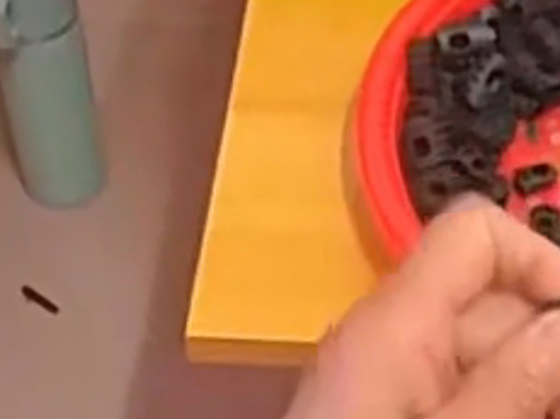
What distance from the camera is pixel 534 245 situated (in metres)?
0.353

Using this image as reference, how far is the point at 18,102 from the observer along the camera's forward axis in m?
1.113

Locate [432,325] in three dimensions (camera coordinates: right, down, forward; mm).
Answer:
(38, 29, 340)

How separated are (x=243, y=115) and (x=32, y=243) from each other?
69.8cm

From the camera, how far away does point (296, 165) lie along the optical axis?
501mm

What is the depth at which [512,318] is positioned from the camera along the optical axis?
0.370m

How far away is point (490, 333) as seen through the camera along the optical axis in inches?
14.47

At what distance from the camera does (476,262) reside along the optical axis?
13.71 inches

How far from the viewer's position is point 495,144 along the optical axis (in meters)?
0.479

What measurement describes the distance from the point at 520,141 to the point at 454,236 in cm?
15.4

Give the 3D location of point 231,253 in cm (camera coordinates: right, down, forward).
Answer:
(-1.6, 1.5, 47.7)

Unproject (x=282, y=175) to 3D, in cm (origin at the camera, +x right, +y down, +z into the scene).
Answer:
(0.1, -1.2, 49.8)

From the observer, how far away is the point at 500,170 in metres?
0.482

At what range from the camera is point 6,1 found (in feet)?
3.275
